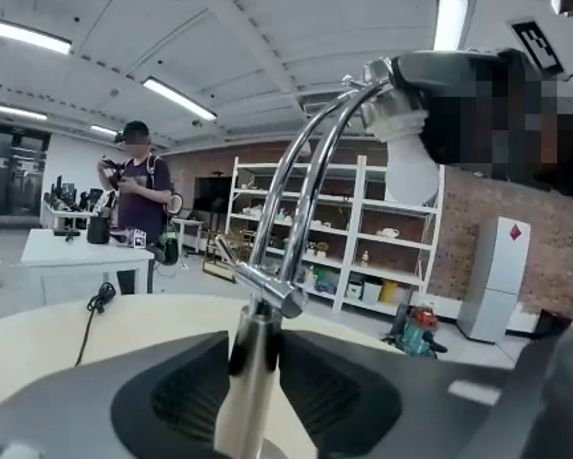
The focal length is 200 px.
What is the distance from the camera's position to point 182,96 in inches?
86.44

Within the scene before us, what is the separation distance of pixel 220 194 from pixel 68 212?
2.682 meters

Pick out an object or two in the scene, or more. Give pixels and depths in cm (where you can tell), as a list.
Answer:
- upright lamp post (254, 392)
- person (143, 200): 115.1 cm

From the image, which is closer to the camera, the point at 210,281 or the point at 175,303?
the point at 175,303

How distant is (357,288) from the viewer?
2504mm

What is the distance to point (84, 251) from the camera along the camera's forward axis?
0.657 metres

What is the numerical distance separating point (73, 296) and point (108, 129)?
12.559 ft

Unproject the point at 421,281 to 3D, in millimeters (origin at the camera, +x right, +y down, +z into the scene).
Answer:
(1662, 622, 2245)

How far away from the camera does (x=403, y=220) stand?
2905 millimetres

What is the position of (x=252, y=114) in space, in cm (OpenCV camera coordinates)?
(-58.8, -219.5, 347.8)

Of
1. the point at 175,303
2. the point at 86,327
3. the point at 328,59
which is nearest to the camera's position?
the point at 86,327

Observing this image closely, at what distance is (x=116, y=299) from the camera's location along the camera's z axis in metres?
0.416

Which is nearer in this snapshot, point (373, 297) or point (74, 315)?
point (74, 315)

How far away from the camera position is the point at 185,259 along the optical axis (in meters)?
3.636

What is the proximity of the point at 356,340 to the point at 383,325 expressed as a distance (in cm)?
221.0

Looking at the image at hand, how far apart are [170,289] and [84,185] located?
4562 mm

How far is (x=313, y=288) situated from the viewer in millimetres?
2806

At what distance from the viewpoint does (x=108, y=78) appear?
1.829m
